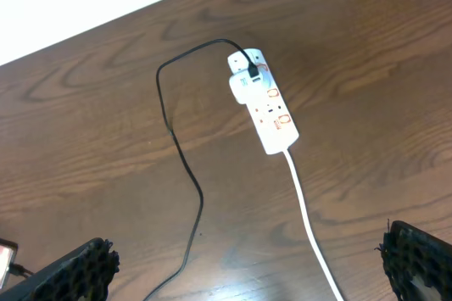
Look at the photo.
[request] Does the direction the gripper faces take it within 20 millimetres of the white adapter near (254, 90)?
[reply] no
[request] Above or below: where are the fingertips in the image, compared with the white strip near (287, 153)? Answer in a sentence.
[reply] The fingertips appear below the white strip near (287, 153) in the image.
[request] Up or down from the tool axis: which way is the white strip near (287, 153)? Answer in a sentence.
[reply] Go down.
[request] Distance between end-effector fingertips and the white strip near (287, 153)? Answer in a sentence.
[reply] It's 407 millimetres.
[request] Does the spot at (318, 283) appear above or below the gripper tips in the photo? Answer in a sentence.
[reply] The spot at (318, 283) appears below the gripper tips in the photo.
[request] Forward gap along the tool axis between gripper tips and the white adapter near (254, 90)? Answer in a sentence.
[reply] I'd say 402 millimetres.
